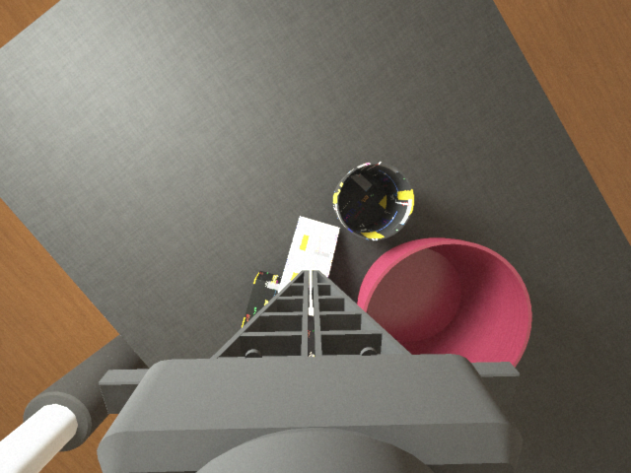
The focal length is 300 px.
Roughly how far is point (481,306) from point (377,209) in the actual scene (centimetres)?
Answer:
18.4 cm
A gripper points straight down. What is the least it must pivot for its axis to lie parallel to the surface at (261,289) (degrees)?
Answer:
90°
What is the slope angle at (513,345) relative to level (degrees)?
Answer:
88°
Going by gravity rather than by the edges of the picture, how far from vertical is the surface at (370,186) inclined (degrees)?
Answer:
90°
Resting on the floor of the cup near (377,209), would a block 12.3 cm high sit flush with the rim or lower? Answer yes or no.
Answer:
No
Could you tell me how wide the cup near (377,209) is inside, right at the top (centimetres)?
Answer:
7.7 cm
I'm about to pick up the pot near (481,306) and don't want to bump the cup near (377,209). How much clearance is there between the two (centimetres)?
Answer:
1.9 cm
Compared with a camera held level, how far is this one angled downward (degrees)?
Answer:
82°
